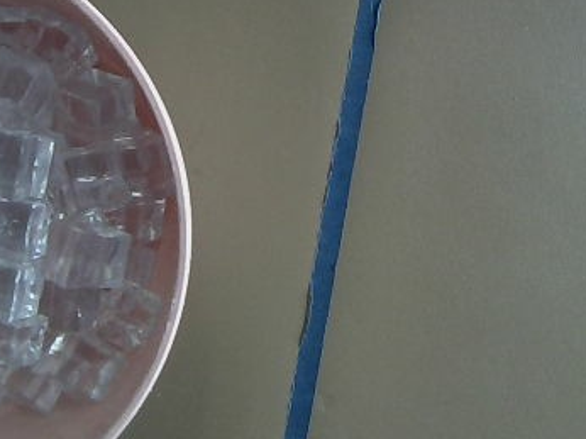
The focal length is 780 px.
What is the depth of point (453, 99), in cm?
34.4
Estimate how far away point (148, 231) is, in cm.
29.2
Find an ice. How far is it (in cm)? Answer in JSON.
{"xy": [14, 156], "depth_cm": 29.4}
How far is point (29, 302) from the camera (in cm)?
29.6
